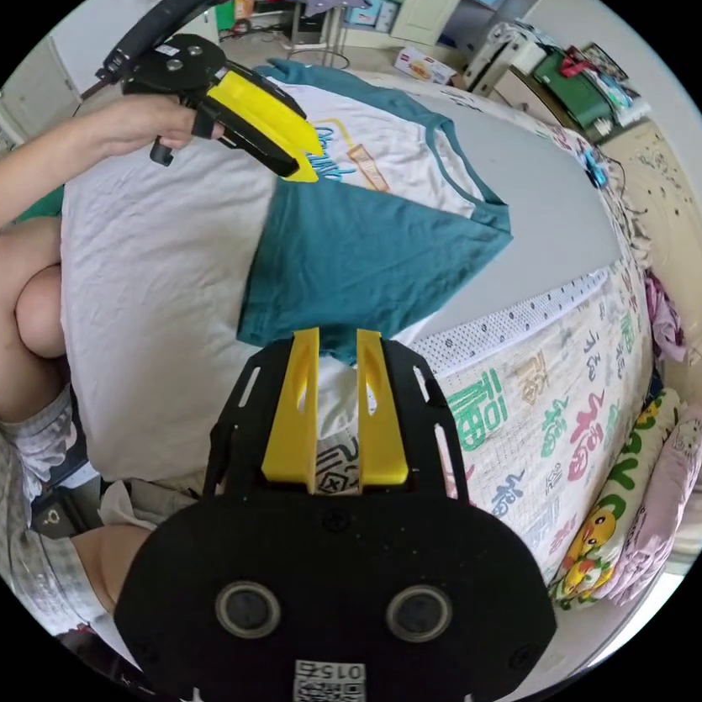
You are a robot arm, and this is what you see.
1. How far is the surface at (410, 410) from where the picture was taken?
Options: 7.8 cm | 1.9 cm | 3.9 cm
7.8 cm
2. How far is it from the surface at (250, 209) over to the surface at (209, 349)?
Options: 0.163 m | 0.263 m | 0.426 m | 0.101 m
0.163 m
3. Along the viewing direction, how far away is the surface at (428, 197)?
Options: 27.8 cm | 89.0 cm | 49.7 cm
27.8 cm
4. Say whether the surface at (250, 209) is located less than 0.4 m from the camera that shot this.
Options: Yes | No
Yes
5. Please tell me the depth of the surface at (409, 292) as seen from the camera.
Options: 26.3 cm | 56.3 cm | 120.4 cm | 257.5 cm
26.3 cm
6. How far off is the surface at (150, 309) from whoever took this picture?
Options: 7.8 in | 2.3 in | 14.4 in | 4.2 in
7.8 in
